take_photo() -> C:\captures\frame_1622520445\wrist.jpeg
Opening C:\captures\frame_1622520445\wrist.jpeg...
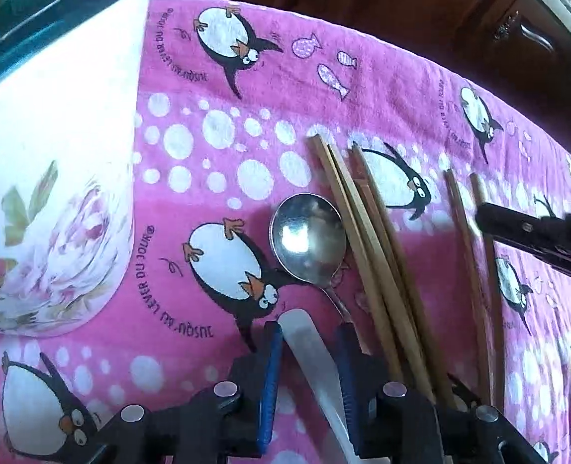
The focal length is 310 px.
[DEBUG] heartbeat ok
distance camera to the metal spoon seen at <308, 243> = 143 mm
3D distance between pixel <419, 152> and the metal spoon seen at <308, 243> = 114 mm
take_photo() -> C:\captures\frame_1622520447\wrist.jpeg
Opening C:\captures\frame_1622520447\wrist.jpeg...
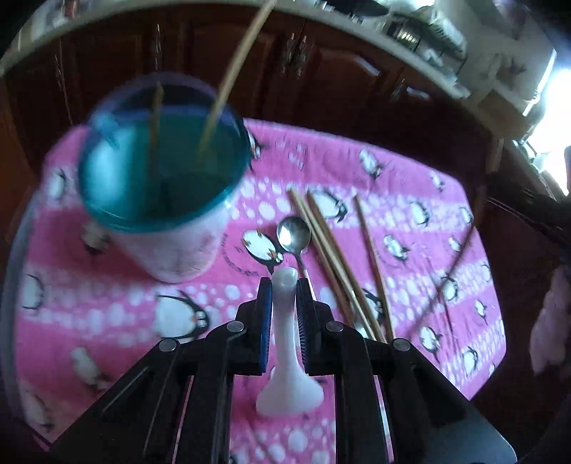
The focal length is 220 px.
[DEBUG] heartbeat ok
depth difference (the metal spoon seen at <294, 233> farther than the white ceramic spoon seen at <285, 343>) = 133 mm
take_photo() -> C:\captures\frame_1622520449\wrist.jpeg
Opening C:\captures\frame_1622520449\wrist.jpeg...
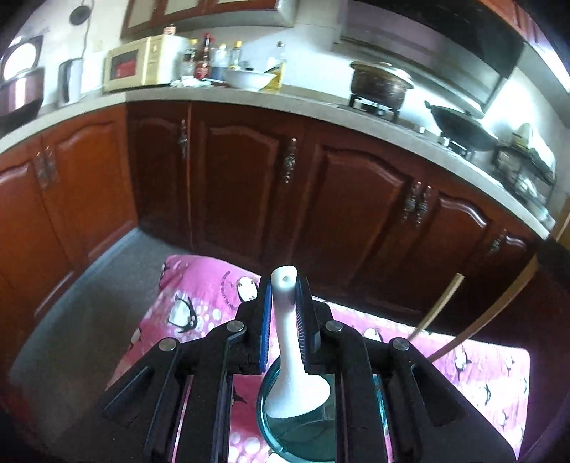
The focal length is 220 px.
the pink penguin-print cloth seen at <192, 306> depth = 280 mm
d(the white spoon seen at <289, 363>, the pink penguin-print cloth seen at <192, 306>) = 211 mm
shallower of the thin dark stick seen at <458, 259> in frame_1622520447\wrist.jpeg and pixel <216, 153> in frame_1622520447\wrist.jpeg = pixel <216, 153> in frame_1622520447\wrist.jpeg
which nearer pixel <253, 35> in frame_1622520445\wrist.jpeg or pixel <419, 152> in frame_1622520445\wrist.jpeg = pixel <253, 35> in frame_1622520445\wrist.jpeg
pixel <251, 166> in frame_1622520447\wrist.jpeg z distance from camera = 267 mm
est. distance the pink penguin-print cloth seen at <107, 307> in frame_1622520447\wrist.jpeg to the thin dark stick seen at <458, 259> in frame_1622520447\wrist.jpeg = 528 mm
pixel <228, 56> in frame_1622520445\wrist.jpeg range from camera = 158 mm
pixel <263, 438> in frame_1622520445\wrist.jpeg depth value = 65 mm
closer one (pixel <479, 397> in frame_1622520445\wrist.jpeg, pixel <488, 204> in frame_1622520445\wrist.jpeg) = pixel <479, 397> in frame_1622520445\wrist.jpeg
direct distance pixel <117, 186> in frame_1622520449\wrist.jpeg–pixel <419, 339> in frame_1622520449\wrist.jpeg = 1189 mm
